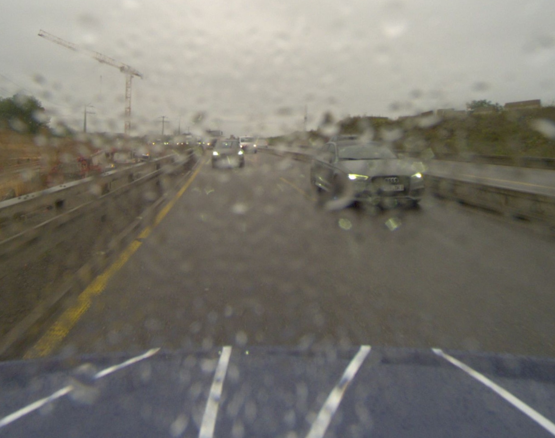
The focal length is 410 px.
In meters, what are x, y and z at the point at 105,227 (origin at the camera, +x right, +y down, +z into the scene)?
(-3.09, 0.17, 7.09)

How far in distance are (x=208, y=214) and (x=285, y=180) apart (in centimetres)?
693

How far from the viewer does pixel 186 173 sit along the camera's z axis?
60.4 ft

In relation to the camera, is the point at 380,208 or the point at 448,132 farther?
the point at 448,132

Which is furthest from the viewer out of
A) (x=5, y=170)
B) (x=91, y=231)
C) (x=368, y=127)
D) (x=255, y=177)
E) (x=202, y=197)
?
(x=5, y=170)

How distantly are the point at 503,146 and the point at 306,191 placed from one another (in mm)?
23088

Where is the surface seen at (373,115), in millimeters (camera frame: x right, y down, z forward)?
(14746, -16434, 64904)

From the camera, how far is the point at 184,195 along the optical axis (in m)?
11.9

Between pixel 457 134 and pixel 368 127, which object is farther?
pixel 368 127

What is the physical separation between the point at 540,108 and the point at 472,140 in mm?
5330

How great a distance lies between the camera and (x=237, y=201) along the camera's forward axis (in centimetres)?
1093

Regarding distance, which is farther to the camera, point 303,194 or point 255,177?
point 255,177

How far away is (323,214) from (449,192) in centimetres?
317

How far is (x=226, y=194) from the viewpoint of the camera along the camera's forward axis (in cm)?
1186

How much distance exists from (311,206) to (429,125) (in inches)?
1418

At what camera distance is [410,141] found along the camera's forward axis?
41855 millimetres

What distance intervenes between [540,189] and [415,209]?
17.1ft

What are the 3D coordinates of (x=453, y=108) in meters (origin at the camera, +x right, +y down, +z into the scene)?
(20.42, -13.25, 49.86)

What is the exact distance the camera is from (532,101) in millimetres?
35157

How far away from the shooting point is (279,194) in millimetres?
11965

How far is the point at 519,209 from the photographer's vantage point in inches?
309

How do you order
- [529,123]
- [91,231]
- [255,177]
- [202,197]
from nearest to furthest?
[91,231], [202,197], [255,177], [529,123]

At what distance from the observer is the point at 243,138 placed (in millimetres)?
44461
